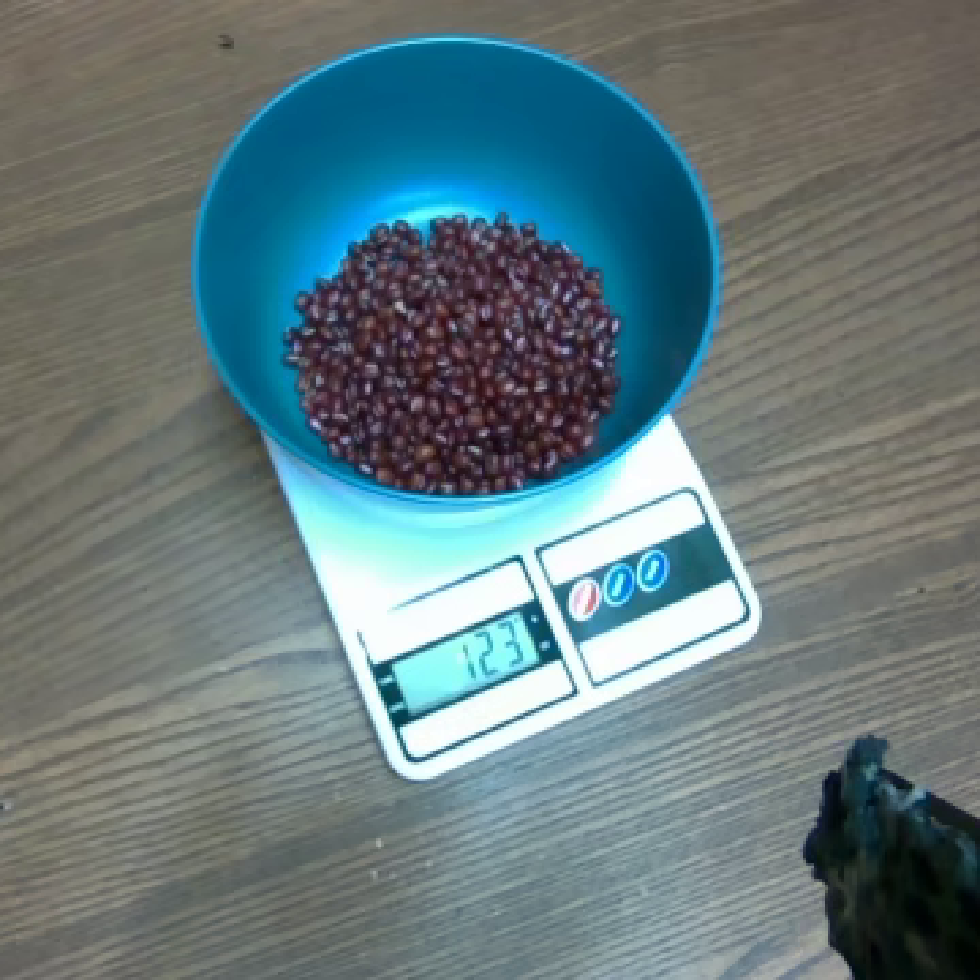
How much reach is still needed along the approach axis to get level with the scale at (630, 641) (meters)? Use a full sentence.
Ignoring sideways offset, the scale at (630, 641) is ahead of the fingertips along the gripper's axis by 0.203 meters.

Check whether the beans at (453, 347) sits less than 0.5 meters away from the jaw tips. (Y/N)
Y.

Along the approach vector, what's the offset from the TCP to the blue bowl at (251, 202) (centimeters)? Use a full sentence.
Ignoring sideways offset, the blue bowl at (251, 202) is ahead of the fingertips along the gripper's axis by 24.5 centimeters.

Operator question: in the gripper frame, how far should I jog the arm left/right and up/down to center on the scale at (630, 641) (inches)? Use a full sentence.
To center the scale at (630, 641) on the tool axis, the gripper moves 3.2 inches right and 4.9 inches down.

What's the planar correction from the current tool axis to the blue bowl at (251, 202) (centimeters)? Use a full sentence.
In the gripper frame, pointing the fingers straight at the blue bowl at (251, 202) calls for a shift of 5.5 centimeters left and 2.8 centimeters up.

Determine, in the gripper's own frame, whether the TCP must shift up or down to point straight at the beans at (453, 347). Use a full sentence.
To aim directly at the beans at (453, 347), the end effector must shift, in its own frame, down.

